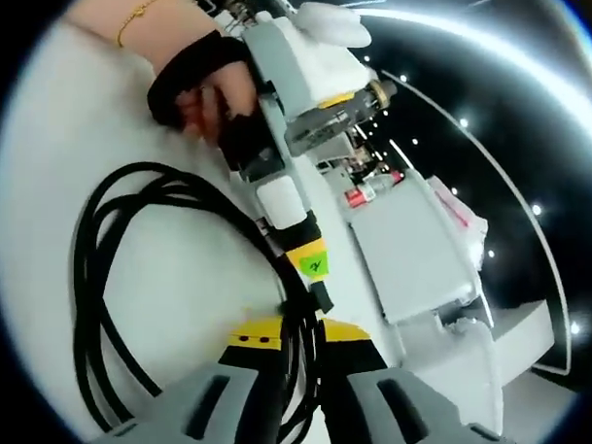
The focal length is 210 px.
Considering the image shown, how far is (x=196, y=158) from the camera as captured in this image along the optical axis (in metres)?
0.137

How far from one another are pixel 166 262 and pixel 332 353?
0.084 metres

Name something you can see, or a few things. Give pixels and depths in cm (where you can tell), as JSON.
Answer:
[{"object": "black data cable", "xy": [103, 277]}, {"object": "white desktop", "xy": [191, 277], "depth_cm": 9.2}]

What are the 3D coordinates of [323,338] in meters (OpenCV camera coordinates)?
(0.011, 0.052, 0.081)

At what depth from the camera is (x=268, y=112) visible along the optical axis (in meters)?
0.091

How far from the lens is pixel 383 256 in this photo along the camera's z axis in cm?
53.5

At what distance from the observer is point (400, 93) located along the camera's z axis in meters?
3.622

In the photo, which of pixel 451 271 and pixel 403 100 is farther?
pixel 403 100

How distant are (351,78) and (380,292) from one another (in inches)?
20.95

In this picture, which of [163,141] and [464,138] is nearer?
[163,141]

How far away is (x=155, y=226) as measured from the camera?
8.5cm

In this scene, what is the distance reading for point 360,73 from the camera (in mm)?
100

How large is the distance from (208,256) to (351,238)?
52.3 centimetres

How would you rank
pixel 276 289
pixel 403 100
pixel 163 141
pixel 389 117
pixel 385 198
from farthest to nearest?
pixel 389 117 > pixel 403 100 > pixel 385 198 > pixel 276 289 > pixel 163 141

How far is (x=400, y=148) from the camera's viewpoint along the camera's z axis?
469.7cm

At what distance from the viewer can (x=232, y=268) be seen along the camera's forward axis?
123mm

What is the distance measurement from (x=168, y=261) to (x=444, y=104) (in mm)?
4067

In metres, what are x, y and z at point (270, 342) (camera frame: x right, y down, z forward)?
(-0.011, 0.051, 0.076)
